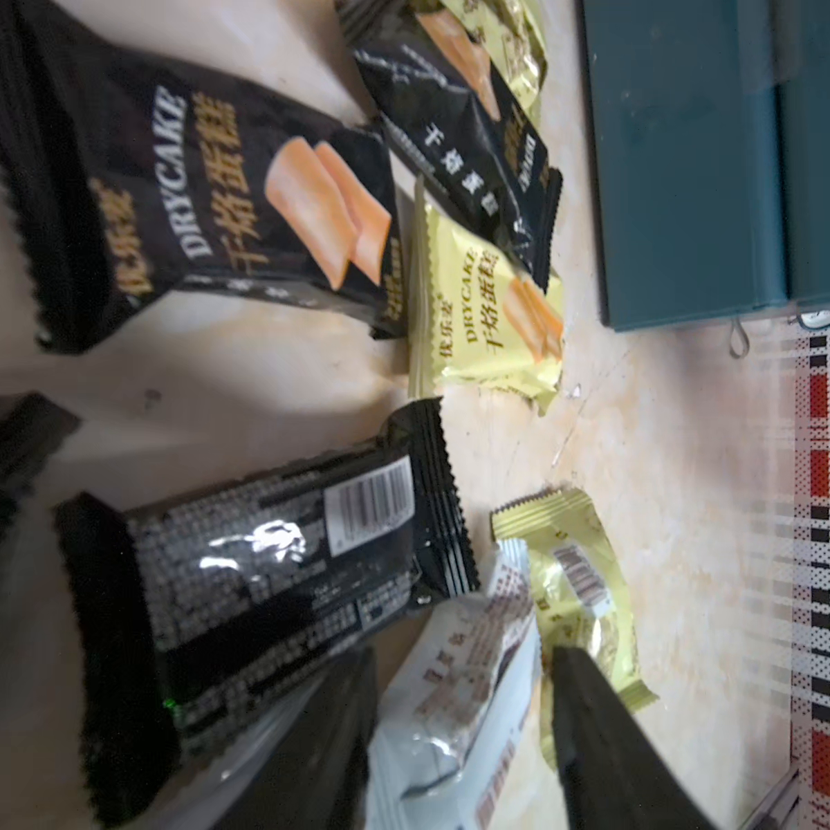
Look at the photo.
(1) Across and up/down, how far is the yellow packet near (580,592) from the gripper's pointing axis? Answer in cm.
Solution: Right 4.2 centimeters; down 3.9 centimeters
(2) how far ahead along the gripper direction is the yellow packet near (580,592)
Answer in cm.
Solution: 5.6 centimeters
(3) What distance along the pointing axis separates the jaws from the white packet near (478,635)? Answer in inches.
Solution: 0.9 inches
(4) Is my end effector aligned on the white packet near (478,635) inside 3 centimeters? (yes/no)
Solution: Yes
